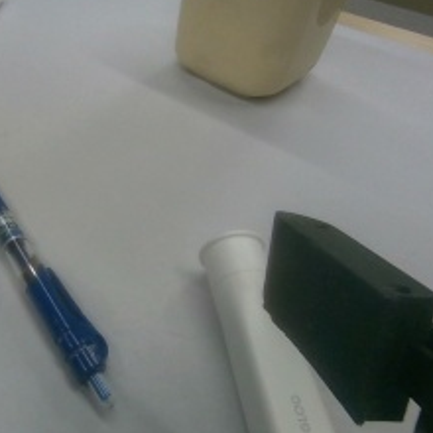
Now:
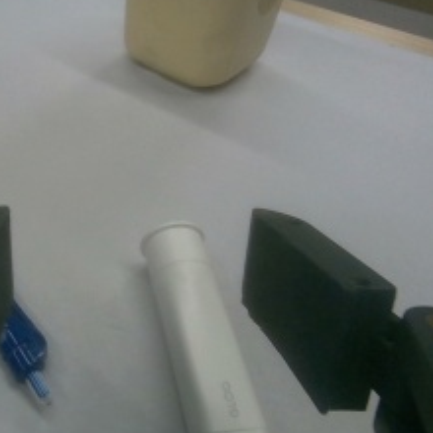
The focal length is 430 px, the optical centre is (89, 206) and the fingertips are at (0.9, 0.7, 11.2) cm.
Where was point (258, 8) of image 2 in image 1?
[317, 20]
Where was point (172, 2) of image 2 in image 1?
[229, 12]
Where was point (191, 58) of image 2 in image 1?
[246, 67]
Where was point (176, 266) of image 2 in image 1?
[238, 276]
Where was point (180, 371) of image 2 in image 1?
[244, 381]
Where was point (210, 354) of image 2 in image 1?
[277, 366]
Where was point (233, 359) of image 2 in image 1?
[301, 372]
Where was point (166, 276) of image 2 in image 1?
[228, 285]
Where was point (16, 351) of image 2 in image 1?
[79, 352]
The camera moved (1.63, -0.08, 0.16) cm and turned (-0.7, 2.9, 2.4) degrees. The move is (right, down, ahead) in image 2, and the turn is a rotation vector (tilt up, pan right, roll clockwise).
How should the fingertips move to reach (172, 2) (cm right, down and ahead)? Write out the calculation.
In image 1: (229, 12)
Lens distortion: small
With the camera's turn undone = (229, 12) rotated by (0.7, -2.9, -2.4) degrees = (198, 3)
Shift in x = 198 − 172 = 26 px
Pixels from centre = 198 − 89 = 109 px
Depth = (focal length × move right − pixels from centre × move ahead) ÷ shift = (430 × 1.63 − 109 × 0.16) ÷ 26 = (700.9 − 17.44) ÷ 26 = 683.46 ÷ 26 = 26.3 cm
Right of the camera = (x − centre x) × depth ÷ focal length = (172 − 89) × 26.3 ÷ 430 = 5.1 cm
Down from the camera = (y − centre y) × depth ÷ focal length = (2 − 206) × 26.3 ÷ 430 = -12.5 cm
Offset = (right, down, depth) − fingertips = (5.1, -12.5, 26.3) − (0.9, 0.7, 11.2) = (4.2, -13.2, 15.1) cm
Would closing now pinch that exact spot? no
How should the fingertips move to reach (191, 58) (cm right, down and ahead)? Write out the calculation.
In image 1: (246, 67)
Lens distortion: small
With the camera's turn undone = (246, 67) rotated by (0.7, -2.9, -2.4) degrees = (216, 58)
Shift in x = 216 − 191 = 25 px
Pixels from centre = 216 − 89 = 127 px
Depth = (focal length × move right − pixels from centre × move ahead) ÷ shift = (430 × 1.63 − 127 × 0.16) ÷ 25 = (700.9 − 20.32) ÷ 25 = 680.58 ÷ 25 = 27.2 cm
Right of the camera = (x − centre x) × depth ÷ focal length = (191 − 89) × 27.2 ÷ 430 = 6.5 cm
Down from the camera = (y − centre y) × depth ÷ focal length = (58 − 206) × 27.2 ÷ 430 = -9.4 cm
Offset = (right, down, depth) − fingertips = (6.5, -9.4, 27.2) − (0.9, 0.7, 11.2) = (5.6, -10.1, 16.0) cm
Would closing now pinch that exact spot? no
